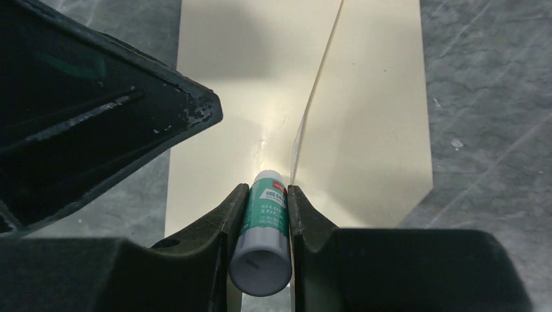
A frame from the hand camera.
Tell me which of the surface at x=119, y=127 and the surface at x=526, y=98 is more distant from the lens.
The surface at x=526, y=98.
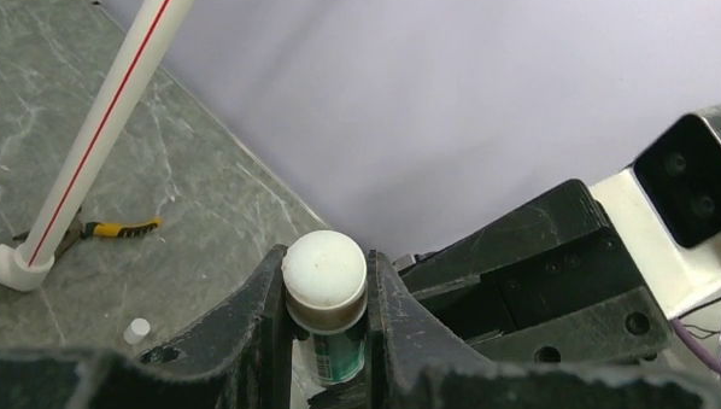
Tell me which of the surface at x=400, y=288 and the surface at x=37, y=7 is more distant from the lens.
The surface at x=37, y=7.
